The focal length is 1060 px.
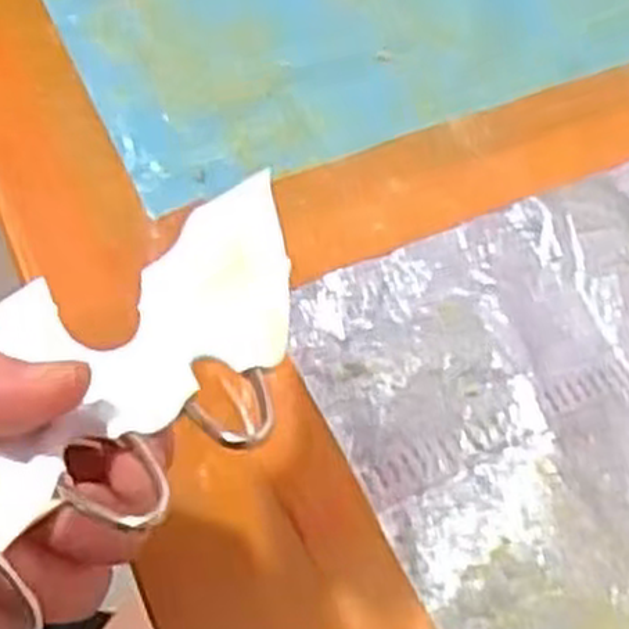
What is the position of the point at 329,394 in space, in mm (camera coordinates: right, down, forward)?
(3, 23, 327)

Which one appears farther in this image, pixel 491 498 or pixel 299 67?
pixel 299 67

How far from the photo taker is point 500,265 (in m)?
0.360

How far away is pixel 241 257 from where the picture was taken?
0.817 ft

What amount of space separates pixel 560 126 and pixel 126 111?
0.516 feet

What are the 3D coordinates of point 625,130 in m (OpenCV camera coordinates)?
(0.110, -0.067, 0.396)

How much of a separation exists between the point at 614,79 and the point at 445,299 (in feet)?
0.419

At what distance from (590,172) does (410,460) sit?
13.1cm

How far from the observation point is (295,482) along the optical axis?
308mm

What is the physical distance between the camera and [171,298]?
0.248 metres

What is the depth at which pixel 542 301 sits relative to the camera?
0.356m

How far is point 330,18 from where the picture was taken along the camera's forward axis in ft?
1.342

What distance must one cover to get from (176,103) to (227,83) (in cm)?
2.0

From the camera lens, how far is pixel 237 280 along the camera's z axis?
246mm

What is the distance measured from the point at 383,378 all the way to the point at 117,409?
0.123 metres

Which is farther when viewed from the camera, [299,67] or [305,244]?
[299,67]

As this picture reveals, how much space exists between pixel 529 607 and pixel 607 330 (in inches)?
3.74

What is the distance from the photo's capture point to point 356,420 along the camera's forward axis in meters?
0.322

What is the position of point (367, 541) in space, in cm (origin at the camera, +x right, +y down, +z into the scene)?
(1.4, 6.2, 30.8)

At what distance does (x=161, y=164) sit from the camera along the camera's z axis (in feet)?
1.193
